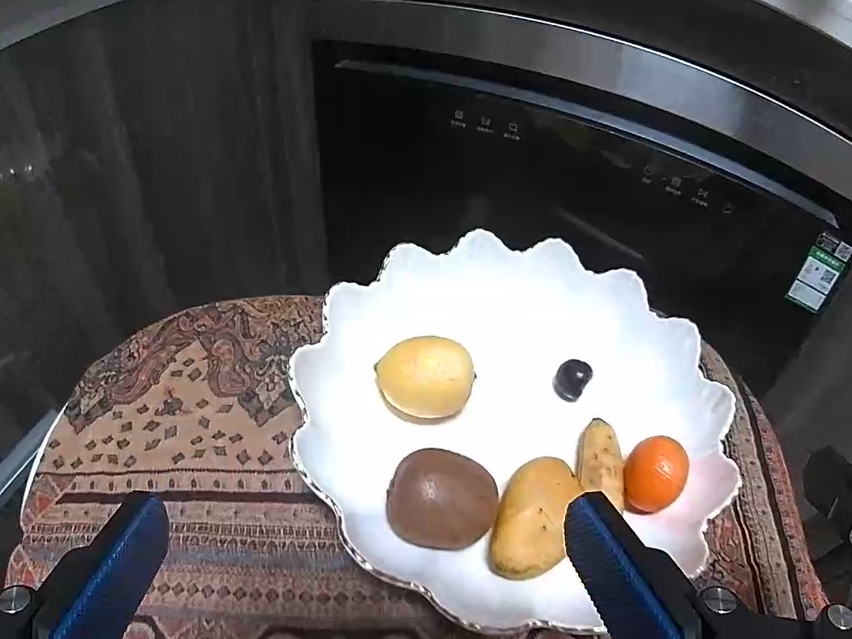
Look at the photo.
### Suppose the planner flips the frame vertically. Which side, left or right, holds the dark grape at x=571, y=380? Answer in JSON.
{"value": "right"}

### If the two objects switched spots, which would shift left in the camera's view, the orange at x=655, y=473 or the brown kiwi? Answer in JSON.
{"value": "the orange"}

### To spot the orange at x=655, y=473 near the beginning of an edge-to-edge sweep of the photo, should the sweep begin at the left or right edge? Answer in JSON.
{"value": "right"}

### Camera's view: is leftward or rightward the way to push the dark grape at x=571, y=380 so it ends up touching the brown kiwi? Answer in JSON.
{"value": "leftward"}

